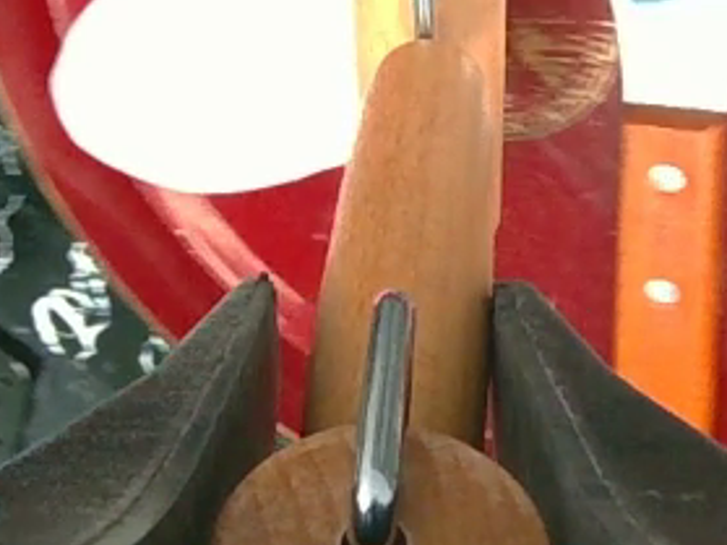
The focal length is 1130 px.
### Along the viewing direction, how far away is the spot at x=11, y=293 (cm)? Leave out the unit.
43.8

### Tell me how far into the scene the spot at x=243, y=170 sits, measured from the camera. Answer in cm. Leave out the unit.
33.1

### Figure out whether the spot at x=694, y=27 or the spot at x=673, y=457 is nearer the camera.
spot at x=673, y=457

